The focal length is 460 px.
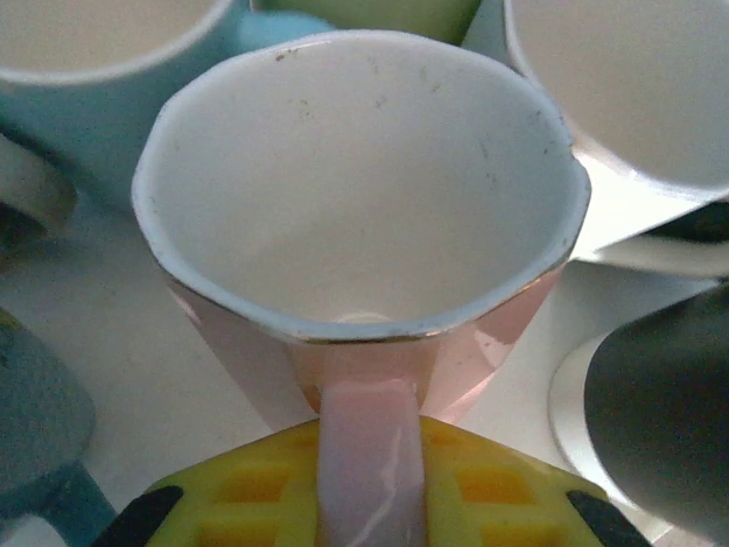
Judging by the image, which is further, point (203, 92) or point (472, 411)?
point (472, 411)

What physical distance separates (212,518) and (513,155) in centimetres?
8.8

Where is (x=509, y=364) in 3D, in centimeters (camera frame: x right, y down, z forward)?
(6.4, 4.0, 20.0)

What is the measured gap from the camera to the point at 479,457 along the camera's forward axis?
72mm

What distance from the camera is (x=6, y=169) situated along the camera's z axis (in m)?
0.102

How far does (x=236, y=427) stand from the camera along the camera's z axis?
6.87 inches

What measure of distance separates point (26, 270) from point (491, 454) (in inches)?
7.45

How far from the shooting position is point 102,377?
0.564ft

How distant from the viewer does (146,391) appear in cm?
17.3

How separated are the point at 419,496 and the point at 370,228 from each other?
3.50 inches

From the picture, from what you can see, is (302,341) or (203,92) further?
(203,92)

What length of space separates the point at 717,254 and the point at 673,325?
0.102 ft

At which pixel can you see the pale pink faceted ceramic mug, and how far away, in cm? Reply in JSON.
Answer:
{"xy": [361, 181], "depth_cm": 12.9}

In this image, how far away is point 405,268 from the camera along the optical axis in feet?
0.466

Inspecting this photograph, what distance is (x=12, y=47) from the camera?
121 millimetres

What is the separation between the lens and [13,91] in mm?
92

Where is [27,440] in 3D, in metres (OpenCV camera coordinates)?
(-0.078, 0.039, 0.104)

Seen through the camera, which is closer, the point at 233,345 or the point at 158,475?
the point at 233,345
